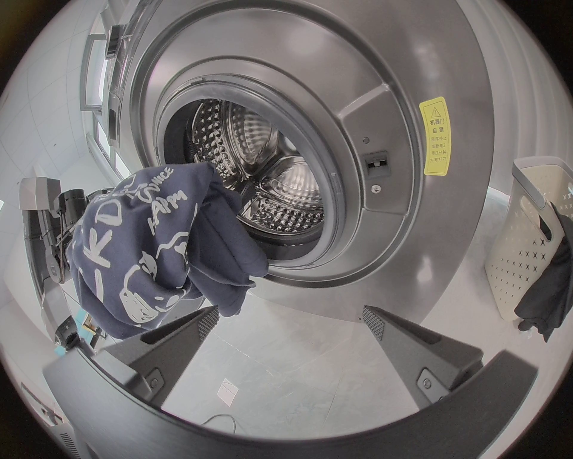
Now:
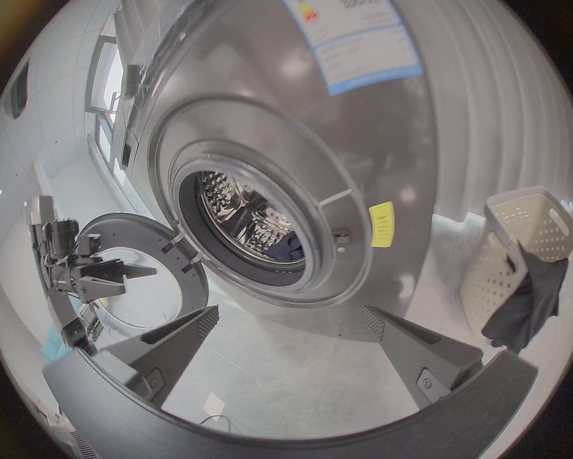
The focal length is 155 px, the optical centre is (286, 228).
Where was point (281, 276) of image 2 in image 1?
[291, 250]
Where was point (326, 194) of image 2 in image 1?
[353, 98]
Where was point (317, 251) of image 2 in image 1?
[340, 194]
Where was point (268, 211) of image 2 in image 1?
[272, 183]
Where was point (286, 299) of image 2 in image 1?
[298, 277]
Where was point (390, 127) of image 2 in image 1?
out of view
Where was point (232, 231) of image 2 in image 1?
[234, 204]
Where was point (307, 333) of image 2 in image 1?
[321, 317]
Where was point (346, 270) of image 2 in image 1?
[380, 225]
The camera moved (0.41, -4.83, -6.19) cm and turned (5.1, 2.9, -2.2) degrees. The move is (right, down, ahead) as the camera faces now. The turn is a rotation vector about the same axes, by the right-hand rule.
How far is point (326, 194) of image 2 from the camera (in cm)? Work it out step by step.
Match in image 1: (353, 98)
Lens distortion: too large to triangulate
Estimated depth ~ 15.3 cm
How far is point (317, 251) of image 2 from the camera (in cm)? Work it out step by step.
Match in image 1: (340, 194)
Lens distortion: small
Without the rotation = (340, 194) rotated by (-5.1, -2.9, 2.2) degrees = (332, 211)
Parallax in y = 211 - 251 = -40 px
Pixels from centre = 211 - 228 = -17 px
Depth = (focal length * move down - pixels from centre * move ahead) / parallax = (155 * (-4.83) - (-17) * (-6.19)) / (-40) = (-748.65 - 105.23) / (-40) = -853.88 / (-40) = 21.3 cm
